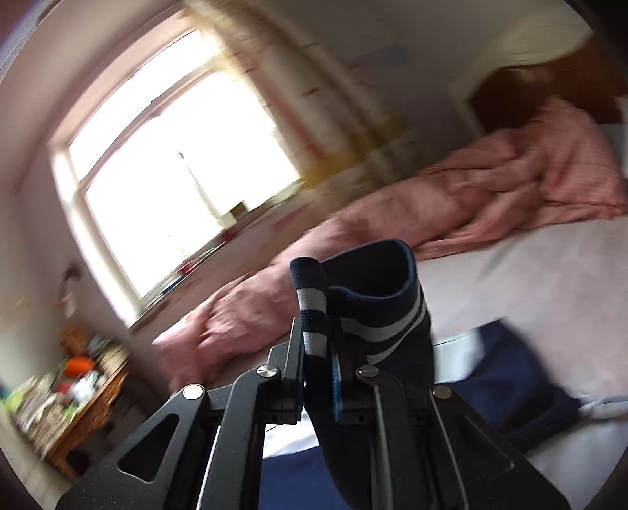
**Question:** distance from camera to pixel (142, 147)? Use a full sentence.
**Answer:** The camera sees pixel (142, 147) at a depth of 40.9 inches.

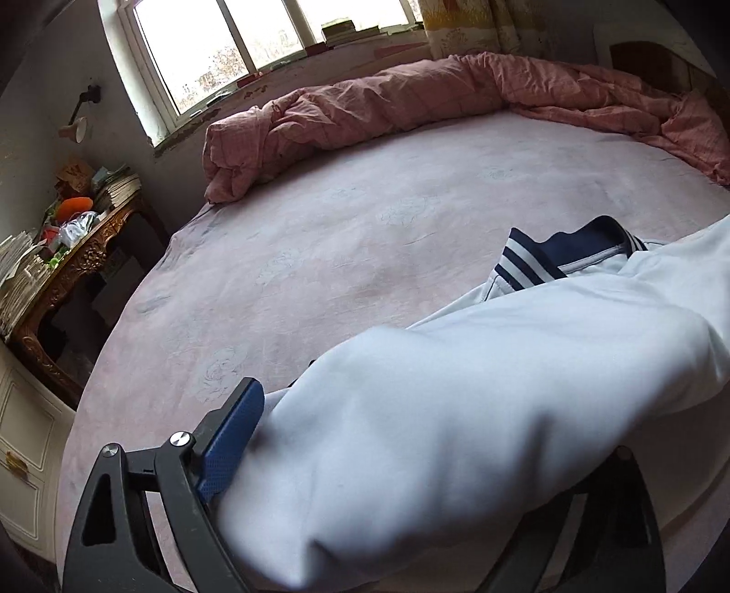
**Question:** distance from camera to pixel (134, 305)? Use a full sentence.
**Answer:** The camera sees pixel (134, 305) at a depth of 18.0 inches.

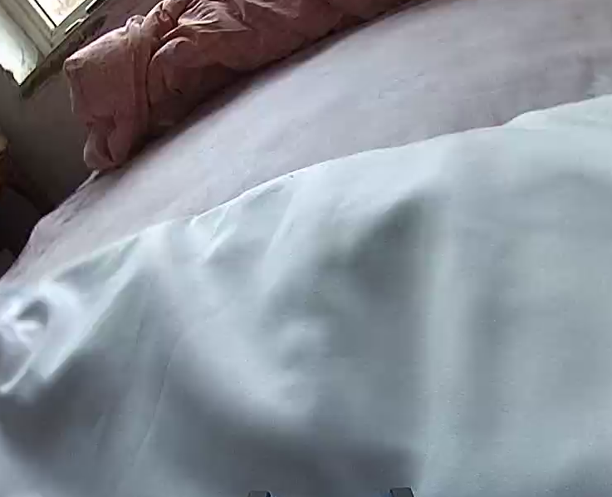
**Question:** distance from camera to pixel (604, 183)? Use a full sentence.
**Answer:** The camera sees pixel (604, 183) at a depth of 5.2 inches.

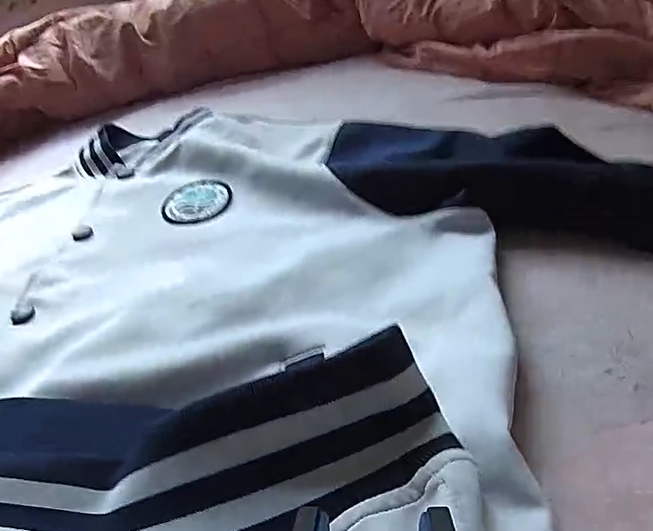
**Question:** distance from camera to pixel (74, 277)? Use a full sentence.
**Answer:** The camera sees pixel (74, 277) at a depth of 14.1 inches.

